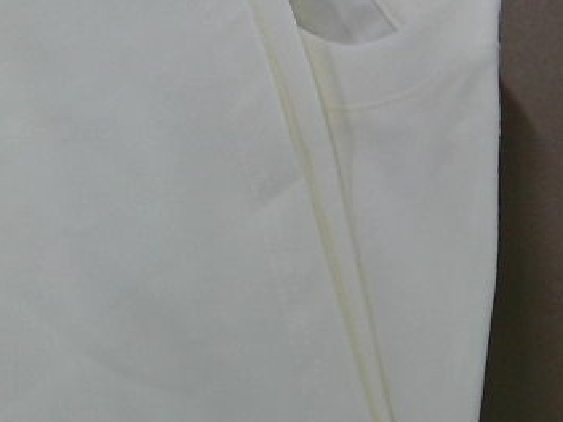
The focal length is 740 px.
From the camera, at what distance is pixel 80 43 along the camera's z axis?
0.998ft

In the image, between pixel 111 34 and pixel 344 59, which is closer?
pixel 344 59

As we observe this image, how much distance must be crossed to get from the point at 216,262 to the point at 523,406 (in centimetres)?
11.5

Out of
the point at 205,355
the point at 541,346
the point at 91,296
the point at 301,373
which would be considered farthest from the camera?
the point at 91,296

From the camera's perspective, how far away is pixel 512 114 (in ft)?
0.743

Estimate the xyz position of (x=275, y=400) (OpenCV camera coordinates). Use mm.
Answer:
(-2, 63, 247)

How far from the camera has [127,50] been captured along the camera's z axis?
294mm

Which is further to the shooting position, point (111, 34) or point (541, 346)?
point (111, 34)

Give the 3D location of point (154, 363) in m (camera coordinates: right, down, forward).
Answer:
(-0.045, 0.055, 0.272)

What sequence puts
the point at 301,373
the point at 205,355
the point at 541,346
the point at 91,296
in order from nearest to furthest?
the point at 541,346 → the point at 301,373 → the point at 205,355 → the point at 91,296

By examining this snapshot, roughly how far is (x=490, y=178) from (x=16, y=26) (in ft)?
0.690

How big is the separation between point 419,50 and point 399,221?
0.056 metres

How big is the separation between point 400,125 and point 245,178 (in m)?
0.060

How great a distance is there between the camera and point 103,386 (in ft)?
0.923

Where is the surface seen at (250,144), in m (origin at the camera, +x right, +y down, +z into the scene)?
(-0.011, -0.024, 0.266)

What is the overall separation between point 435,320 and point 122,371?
12.4cm

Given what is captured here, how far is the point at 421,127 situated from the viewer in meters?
0.235

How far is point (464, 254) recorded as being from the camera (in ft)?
0.715

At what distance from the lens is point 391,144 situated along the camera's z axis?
0.239m

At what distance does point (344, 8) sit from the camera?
0.254 meters

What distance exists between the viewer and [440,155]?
0.230 metres

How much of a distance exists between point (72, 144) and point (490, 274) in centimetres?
17.4

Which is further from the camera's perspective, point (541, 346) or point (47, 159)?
point (47, 159)
